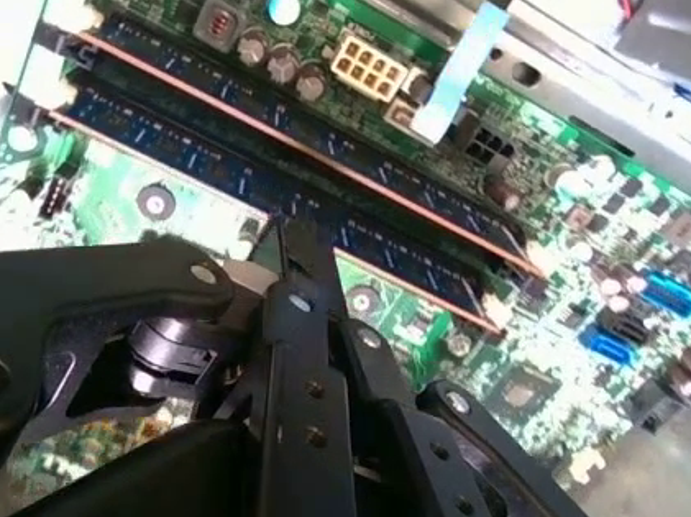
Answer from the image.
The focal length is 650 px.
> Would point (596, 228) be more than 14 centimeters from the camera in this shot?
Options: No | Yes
Yes
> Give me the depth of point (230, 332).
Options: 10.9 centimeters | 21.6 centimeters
10.9 centimeters
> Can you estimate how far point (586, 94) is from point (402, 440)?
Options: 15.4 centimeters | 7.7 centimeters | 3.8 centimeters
15.4 centimeters
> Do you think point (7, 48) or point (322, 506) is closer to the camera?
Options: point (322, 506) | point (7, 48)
point (322, 506)
